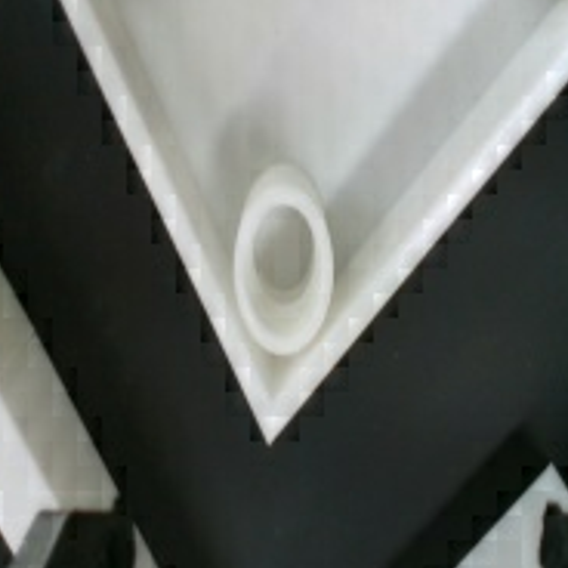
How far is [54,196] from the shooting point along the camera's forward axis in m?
0.180

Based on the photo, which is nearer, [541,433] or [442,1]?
[442,1]

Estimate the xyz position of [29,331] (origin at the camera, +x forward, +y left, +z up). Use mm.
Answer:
(183, 93, -10)

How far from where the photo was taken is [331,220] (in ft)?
0.587

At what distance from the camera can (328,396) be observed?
192 mm

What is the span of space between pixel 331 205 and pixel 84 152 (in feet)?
0.291

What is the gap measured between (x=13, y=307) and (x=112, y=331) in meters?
0.034

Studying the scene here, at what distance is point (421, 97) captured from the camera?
172 mm

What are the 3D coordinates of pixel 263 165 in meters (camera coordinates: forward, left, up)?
(0.176, 0.007, 0.024)

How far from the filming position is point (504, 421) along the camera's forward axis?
0.636ft

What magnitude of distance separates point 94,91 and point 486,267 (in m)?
0.148

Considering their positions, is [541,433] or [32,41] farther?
[541,433]

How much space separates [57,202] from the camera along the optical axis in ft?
0.591

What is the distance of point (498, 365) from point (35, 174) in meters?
0.178

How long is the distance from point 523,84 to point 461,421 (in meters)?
0.079

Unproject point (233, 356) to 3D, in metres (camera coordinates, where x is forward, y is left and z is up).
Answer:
(0.151, 0.016, -0.013)

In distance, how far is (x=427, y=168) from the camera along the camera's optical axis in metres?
0.175

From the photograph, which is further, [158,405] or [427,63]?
[158,405]

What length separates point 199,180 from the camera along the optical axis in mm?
177

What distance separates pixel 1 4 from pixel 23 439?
0.083m

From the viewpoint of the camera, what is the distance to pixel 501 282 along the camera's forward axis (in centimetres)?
18.5
